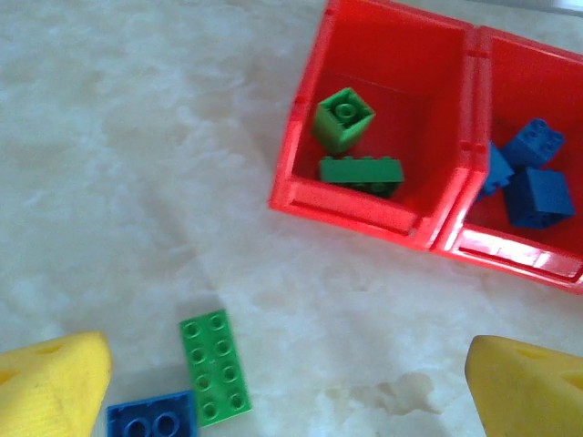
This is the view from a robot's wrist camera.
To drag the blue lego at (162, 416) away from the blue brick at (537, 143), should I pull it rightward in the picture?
No.
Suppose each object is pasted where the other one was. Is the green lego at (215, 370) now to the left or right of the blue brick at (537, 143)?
Right.
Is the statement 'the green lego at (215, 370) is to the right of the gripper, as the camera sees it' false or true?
False.
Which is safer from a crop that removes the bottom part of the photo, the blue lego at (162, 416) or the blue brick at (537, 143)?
The blue brick.
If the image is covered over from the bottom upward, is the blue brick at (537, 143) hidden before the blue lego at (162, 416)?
No.
